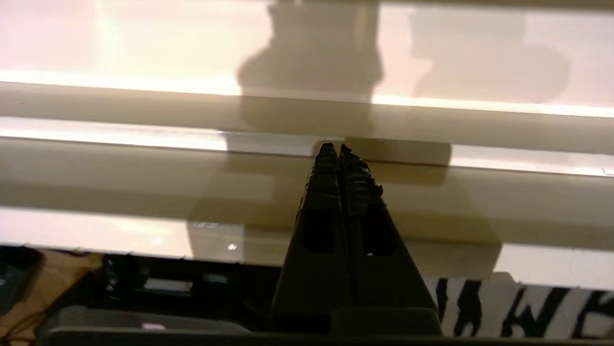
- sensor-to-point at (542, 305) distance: 65.7 cm.
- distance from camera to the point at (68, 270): 67.0 cm.
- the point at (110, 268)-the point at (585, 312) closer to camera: The point at (110, 268).
